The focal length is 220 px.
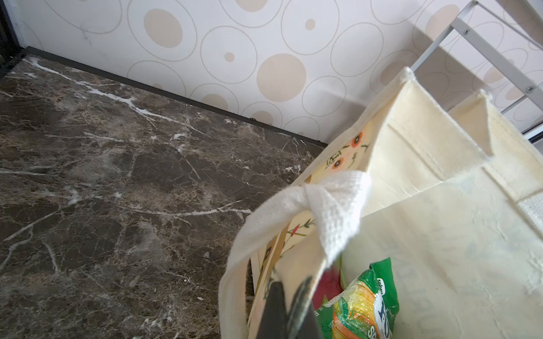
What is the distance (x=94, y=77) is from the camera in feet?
1.294

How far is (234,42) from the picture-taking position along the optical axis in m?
0.411

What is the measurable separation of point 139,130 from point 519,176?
459 mm

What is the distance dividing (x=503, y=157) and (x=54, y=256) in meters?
0.424

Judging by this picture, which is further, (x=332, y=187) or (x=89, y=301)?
(x=89, y=301)

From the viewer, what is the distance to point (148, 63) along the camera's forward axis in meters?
0.430

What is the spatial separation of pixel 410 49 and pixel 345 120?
7.81 inches

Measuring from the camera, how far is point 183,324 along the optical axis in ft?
0.881

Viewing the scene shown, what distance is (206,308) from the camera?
286 millimetres

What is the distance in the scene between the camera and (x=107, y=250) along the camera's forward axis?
27.8cm

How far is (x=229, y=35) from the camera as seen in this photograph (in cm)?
40.1

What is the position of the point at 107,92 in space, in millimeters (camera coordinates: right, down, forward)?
(-268, -120, 390)

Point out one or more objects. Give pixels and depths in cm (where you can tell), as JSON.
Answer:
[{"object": "cream cloth", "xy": [298, 268]}, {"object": "white strap", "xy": [330, 205], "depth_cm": 7.9}]

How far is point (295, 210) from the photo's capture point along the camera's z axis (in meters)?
0.089

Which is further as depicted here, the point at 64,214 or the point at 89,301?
the point at 64,214

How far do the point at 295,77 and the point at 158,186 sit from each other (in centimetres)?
32.5

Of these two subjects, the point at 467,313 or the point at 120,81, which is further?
the point at 120,81

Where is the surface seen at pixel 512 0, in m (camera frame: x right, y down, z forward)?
(0.425, -0.280, 0.362)
